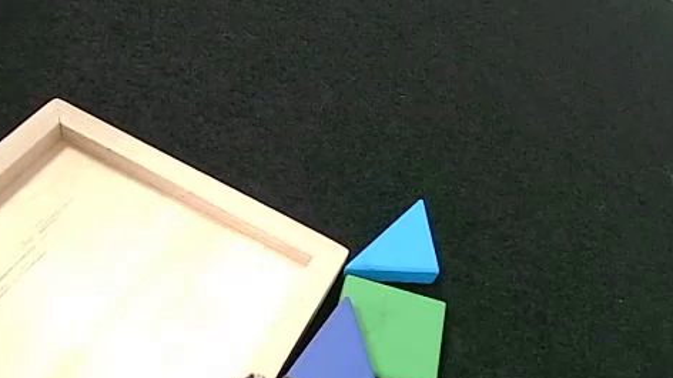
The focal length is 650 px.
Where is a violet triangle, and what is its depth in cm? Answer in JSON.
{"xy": [335, 361], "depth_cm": 20.0}
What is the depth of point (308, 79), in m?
0.273
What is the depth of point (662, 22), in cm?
34.6
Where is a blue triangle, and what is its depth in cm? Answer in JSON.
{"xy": [399, 246], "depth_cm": 22.7}
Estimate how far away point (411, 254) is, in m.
0.226
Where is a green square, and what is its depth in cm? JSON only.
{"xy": [399, 334], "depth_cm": 21.1}
